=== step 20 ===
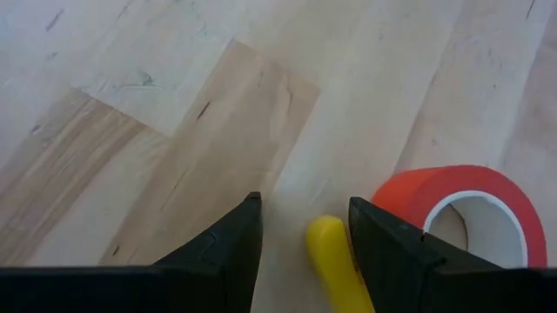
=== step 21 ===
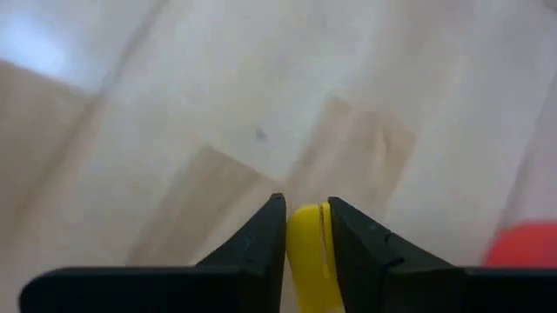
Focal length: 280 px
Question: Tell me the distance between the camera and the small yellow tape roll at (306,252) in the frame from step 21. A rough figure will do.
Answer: 0.10 meters or so.

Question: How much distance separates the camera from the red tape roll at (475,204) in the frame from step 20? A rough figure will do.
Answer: That's 0.13 meters.

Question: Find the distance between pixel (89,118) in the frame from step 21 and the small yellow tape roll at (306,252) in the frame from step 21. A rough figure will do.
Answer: My estimate is 0.13 meters.

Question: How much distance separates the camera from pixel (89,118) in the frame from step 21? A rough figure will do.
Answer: It's roughly 0.15 meters from the lens.

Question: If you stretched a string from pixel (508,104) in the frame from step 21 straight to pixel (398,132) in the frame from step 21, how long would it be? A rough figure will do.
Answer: Somewhere around 0.07 meters.

